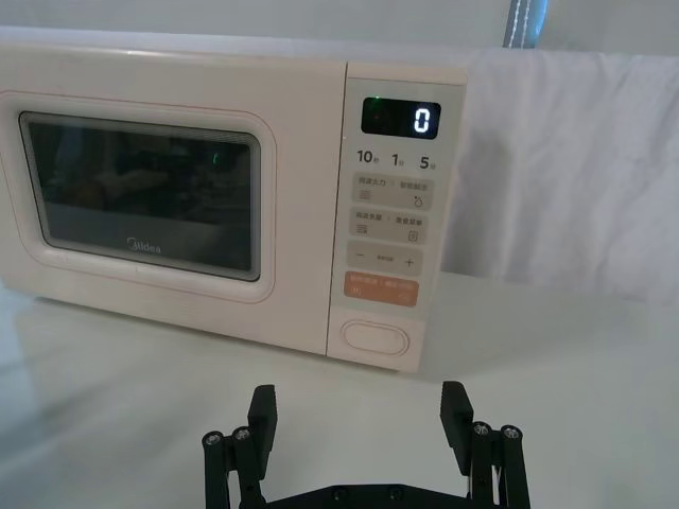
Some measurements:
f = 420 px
Query: What distance is the surface at (x=525, y=151) from the camera at?
Result: about 0.594 m
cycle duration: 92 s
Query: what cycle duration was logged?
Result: 92 s
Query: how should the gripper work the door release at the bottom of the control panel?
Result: Press it gently, jaws closed.
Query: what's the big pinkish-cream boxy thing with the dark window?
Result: It's a microwave oven.
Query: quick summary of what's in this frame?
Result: A cream Midea microwave sits on a white surface in front of a pale cloth, with black gripper jaws at the bottom of the view.
Query: From this vantage point, how far off is the surface at (x=332, y=483)?
Result: about 0.269 m
Query: Could you work out the distance between the surface at (x=490, y=261) and the spot at (x=373, y=337)?
Result: about 0.380 m
